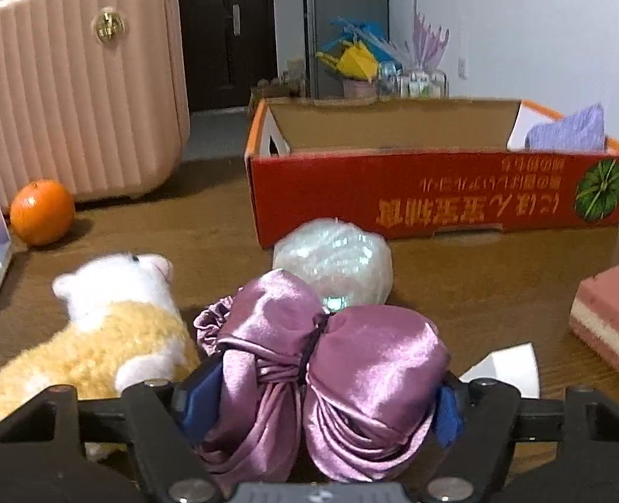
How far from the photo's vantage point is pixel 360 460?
0.11m

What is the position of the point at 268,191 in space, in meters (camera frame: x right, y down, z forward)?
(-0.028, -0.041, 0.299)

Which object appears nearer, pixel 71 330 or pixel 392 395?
pixel 392 395

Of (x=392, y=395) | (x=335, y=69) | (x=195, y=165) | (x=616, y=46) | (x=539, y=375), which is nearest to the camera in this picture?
(x=392, y=395)

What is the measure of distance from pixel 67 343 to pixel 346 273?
0.413 feet

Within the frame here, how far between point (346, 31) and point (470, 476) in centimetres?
276.5

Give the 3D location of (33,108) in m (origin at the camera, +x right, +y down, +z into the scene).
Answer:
(-0.267, -0.137, 0.350)

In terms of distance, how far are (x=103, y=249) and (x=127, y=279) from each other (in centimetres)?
17.4

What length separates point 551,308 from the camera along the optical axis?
241 mm

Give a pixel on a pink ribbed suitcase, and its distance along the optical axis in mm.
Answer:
(52, 83), 342 mm

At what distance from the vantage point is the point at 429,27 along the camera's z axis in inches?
77.56

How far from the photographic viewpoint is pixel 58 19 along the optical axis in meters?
0.32

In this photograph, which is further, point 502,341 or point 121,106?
point 121,106

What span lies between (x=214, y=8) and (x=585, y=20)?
4.01 metres

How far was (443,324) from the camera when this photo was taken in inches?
9.40

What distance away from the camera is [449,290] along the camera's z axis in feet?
0.88

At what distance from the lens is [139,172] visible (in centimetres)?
39.9

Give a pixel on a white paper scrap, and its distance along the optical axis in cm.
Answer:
(509, 361), 16.0 cm

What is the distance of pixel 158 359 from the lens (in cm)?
15.1

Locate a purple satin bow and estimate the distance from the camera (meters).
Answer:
(373,361), 0.120 meters
